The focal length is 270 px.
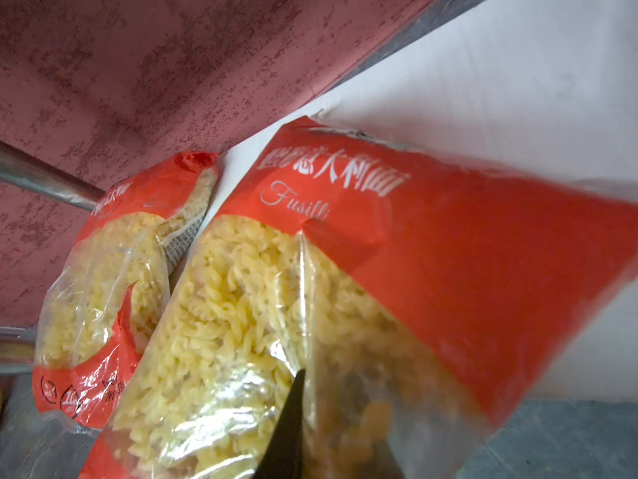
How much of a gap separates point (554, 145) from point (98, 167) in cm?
49.4

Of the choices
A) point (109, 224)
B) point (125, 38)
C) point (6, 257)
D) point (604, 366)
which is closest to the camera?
point (604, 366)

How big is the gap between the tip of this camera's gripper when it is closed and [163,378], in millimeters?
73

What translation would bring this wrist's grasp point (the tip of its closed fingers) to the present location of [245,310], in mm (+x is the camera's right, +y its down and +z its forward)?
(-31, -20, 19)

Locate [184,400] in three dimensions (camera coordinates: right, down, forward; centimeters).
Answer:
(-5.5, 6.1, 11.2)

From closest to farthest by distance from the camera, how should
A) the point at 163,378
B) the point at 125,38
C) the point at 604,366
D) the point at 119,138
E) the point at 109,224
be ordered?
the point at 604,366 → the point at 163,378 → the point at 109,224 → the point at 125,38 → the point at 119,138

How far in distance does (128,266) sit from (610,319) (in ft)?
0.844

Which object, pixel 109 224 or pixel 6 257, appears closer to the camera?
pixel 109 224

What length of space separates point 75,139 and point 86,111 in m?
0.047

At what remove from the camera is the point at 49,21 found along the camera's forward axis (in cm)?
24.9

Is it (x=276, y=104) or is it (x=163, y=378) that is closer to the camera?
(x=163, y=378)

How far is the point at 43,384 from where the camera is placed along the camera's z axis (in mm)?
215

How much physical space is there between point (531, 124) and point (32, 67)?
1.430ft

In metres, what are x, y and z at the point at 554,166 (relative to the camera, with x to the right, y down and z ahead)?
(0.100, -0.029, 0.111)

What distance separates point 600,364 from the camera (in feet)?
0.287

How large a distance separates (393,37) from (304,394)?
36.6 centimetres

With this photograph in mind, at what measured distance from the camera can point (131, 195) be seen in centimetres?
22.2

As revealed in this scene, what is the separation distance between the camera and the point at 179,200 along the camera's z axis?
0.216 m

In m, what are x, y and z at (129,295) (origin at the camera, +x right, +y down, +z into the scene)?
(-0.129, 0.035, 0.186)

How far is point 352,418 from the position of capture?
0.072 metres

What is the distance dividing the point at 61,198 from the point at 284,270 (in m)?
0.326

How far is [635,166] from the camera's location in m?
0.097

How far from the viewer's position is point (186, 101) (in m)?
0.333

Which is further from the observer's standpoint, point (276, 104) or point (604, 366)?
point (276, 104)

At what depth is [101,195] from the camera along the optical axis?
0.317m

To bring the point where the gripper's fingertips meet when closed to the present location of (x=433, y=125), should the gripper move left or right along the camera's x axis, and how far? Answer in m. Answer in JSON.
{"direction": "right", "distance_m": 0.065}

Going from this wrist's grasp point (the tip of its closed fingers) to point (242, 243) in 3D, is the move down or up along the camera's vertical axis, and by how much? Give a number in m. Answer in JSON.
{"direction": "up", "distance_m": 0.046}
